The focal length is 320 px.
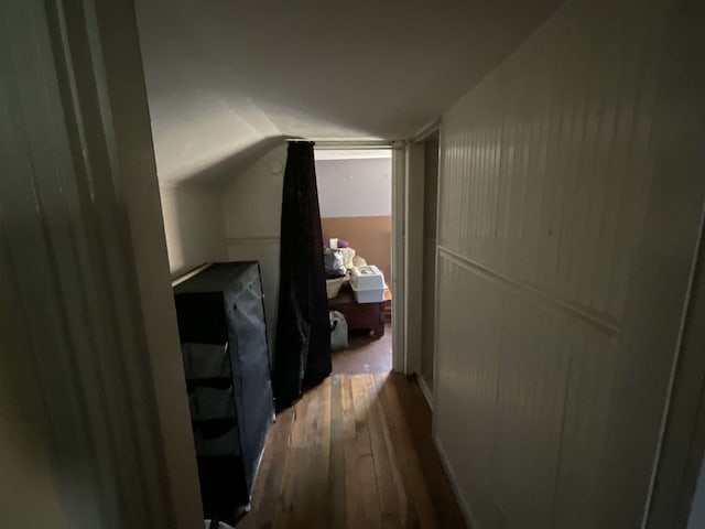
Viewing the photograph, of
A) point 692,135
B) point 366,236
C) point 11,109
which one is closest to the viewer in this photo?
point 11,109

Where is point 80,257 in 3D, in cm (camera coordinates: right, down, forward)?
(-30, -1, 35)

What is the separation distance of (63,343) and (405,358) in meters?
2.67

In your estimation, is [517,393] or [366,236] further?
[366,236]

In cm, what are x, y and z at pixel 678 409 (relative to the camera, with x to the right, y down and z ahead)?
(41, 18, 41)

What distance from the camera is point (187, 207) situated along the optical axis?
6.58 ft

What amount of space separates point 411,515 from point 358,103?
1.93m

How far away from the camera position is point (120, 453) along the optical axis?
408mm

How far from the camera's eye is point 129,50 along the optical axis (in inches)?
16.2

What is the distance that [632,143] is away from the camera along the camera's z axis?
1.98ft

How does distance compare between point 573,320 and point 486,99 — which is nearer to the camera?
point 573,320

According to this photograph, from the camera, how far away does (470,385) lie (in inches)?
56.2

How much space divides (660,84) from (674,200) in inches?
6.4

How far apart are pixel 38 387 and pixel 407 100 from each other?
1395mm

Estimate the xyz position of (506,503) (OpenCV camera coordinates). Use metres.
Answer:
(0.54, 0.84, 1.14)

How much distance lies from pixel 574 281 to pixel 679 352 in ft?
1.22

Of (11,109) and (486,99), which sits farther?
(486,99)

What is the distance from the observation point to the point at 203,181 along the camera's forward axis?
6.98ft

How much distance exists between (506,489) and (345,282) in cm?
289

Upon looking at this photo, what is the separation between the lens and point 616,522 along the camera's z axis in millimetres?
537

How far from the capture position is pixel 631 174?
61 centimetres

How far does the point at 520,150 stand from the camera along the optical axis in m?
0.95

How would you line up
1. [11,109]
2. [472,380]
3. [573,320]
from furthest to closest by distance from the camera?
[472,380], [573,320], [11,109]
